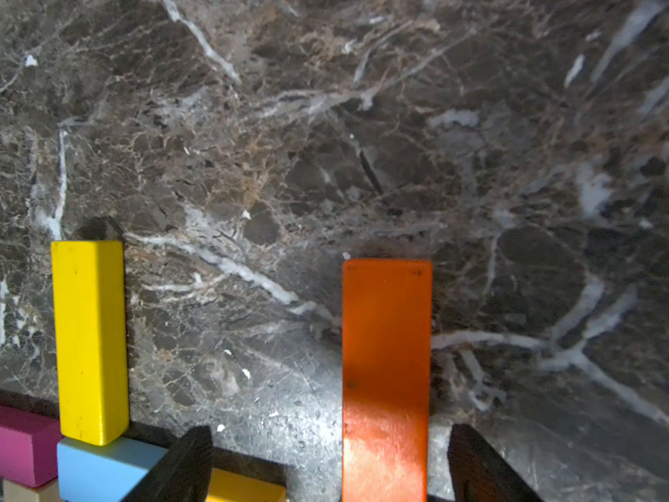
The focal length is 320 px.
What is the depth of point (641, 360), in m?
0.096
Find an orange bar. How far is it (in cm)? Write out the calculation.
Location: (385, 286)
Edge pixels: (343, 396), (428, 396)
Size in pixels = 428 − 343 = 85 px
True size ≈ 2.9 cm
Depth = focal length × true size ÷ size in pixels = 320 × 2.9 ÷ 85 = 10.9 cm
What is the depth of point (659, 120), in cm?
9.1
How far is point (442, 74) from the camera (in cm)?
10.7
